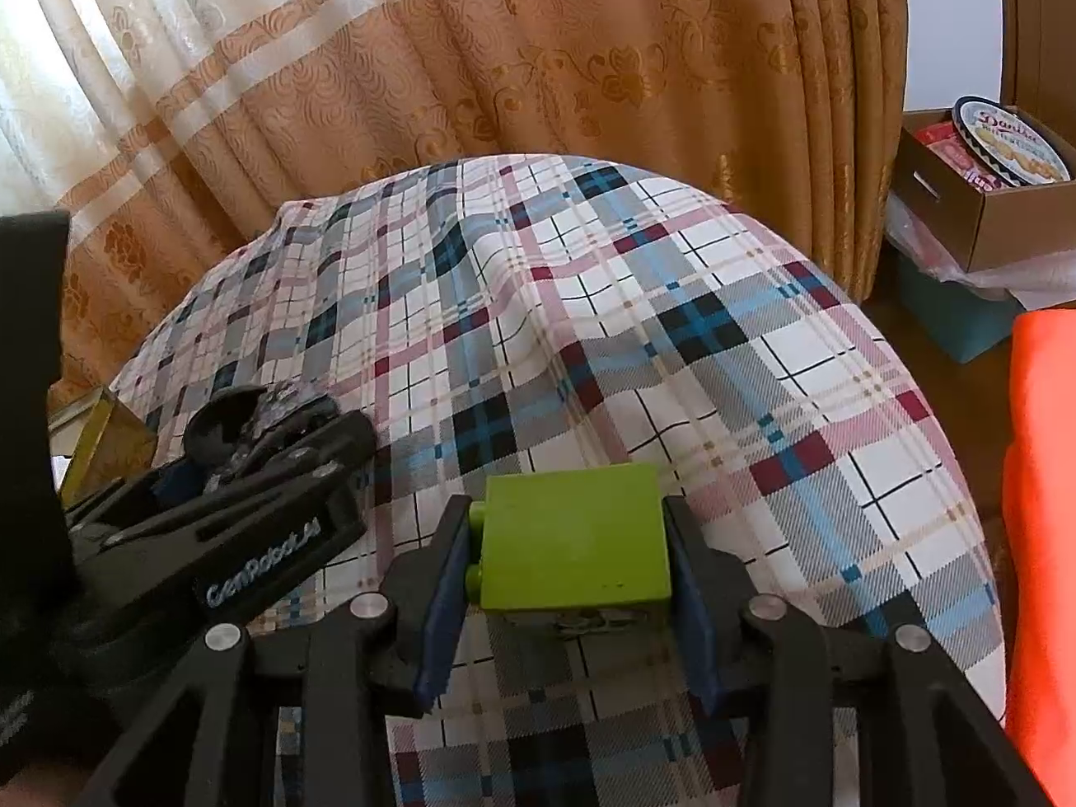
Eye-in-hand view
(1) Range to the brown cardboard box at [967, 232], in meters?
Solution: I'd say 0.526 meters.
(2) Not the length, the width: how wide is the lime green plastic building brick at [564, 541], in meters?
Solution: It's about 0.037 meters across.
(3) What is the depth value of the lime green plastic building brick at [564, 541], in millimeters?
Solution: The lime green plastic building brick at [564, 541] sits about 97 millimeters away.
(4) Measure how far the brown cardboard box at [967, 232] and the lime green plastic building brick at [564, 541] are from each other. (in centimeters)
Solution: Around 75.3 centimeters, point to point.
